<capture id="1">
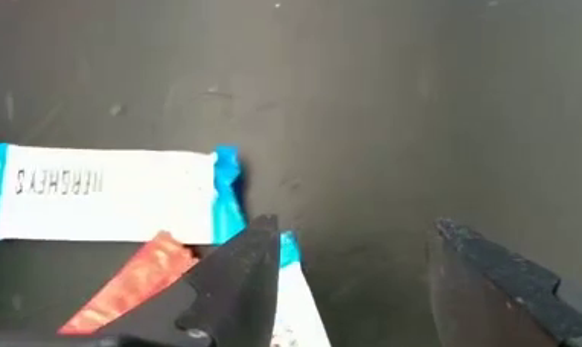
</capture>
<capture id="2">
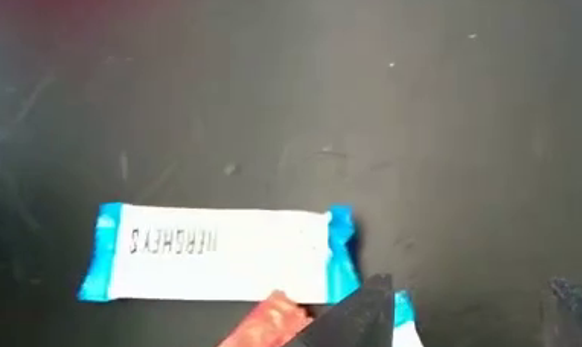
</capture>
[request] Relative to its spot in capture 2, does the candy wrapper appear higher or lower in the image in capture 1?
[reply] higher
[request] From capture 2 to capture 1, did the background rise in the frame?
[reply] yes
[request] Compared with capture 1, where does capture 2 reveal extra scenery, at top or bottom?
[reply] top
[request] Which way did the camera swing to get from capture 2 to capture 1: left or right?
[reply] right
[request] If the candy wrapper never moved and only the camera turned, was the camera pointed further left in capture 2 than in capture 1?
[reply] yes
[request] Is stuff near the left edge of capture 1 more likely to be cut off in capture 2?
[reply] no
